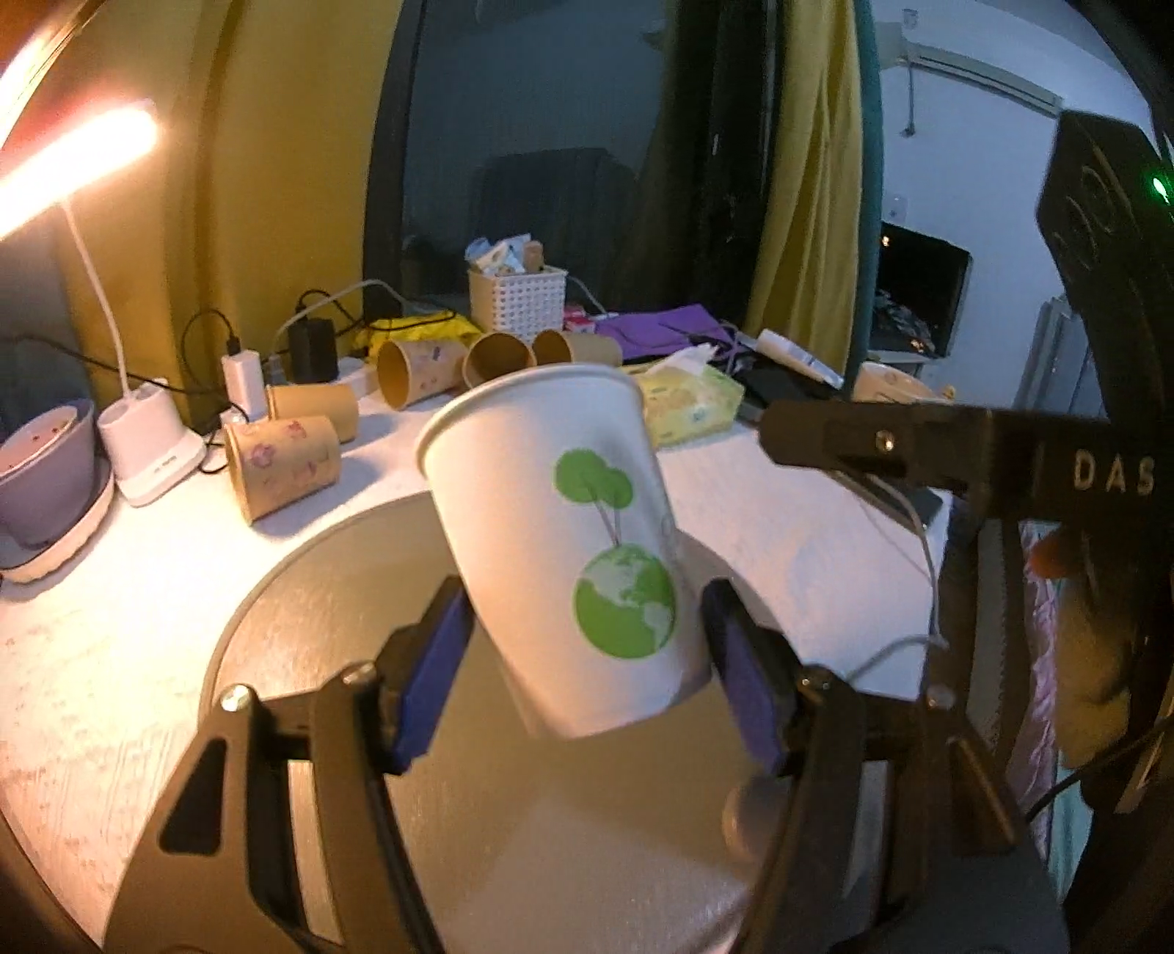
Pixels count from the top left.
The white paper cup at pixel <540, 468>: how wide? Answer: 0.053 metres.
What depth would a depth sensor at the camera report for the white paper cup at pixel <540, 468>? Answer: 0.099 metres.
